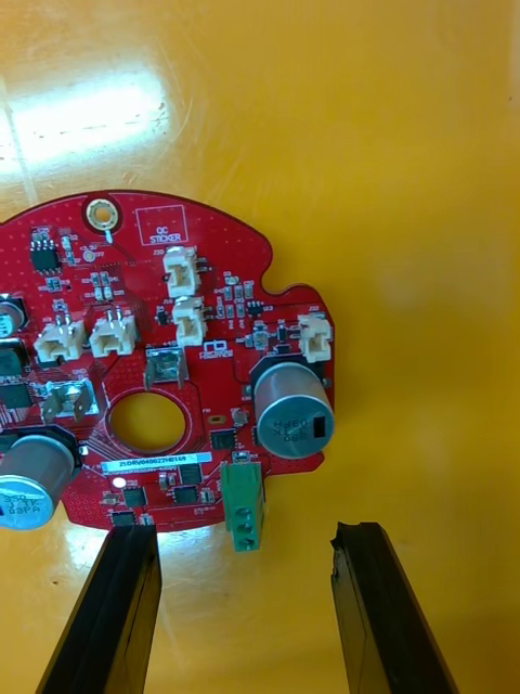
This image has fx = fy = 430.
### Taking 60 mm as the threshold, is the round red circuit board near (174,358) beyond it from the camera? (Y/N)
Y.

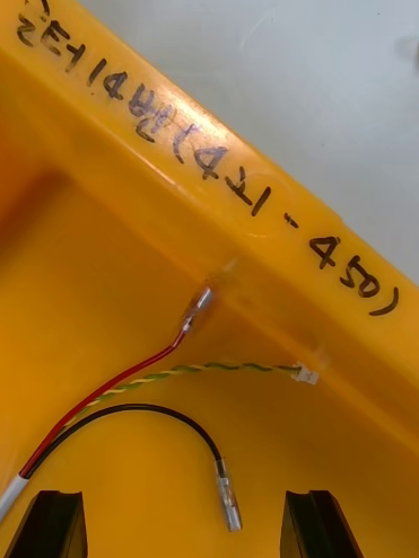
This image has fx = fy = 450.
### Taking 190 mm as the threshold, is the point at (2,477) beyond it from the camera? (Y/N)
N.

